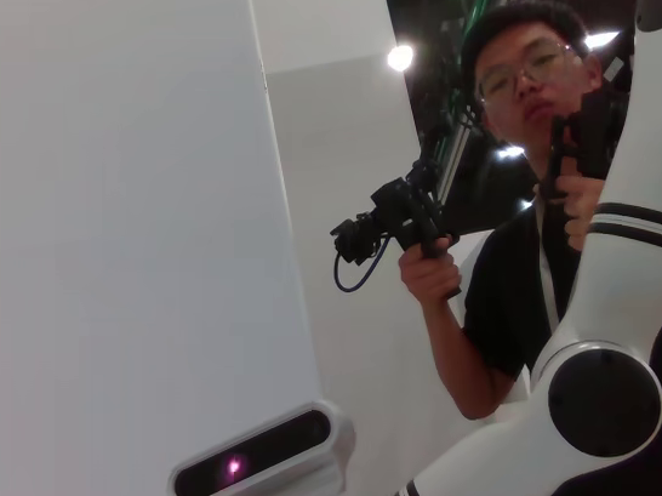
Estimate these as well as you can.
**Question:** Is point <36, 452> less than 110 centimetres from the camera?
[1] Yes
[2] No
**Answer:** [1]

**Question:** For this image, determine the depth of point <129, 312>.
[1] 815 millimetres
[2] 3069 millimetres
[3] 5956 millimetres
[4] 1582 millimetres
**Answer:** [1]

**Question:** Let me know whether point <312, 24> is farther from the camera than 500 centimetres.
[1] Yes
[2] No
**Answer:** [2]

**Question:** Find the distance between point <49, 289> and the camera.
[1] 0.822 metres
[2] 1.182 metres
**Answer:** [1]

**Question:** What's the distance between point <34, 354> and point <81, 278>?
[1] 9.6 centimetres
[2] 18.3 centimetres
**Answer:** [1]

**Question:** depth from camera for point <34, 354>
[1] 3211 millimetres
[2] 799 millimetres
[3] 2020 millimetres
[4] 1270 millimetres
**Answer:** [2]

